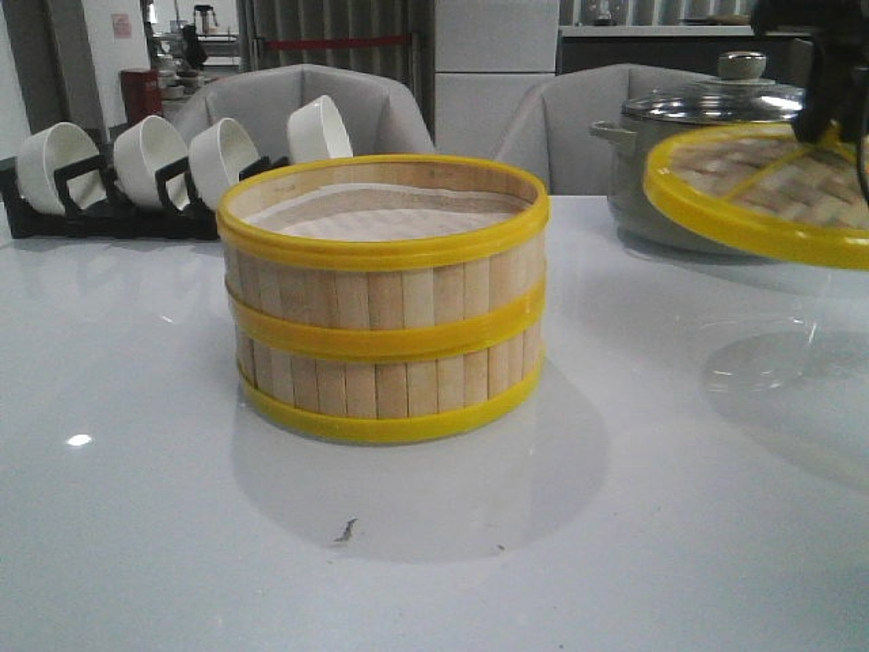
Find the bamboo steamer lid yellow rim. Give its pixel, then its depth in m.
(751, 186), 0.423 m
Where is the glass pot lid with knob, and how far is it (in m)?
(742, 91), 0.700 m
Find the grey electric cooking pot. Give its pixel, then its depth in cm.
(632, 205), 71.6 cm
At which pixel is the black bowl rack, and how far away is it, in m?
(90, 201), 0.851 m
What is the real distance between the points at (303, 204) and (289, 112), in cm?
65.0
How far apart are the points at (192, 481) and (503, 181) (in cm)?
29.9
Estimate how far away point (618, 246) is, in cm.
75.5
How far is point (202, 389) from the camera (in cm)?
47.0
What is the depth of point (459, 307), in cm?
37.5
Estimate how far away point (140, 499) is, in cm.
36.2
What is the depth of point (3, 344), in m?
0.536
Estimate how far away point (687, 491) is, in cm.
36.6
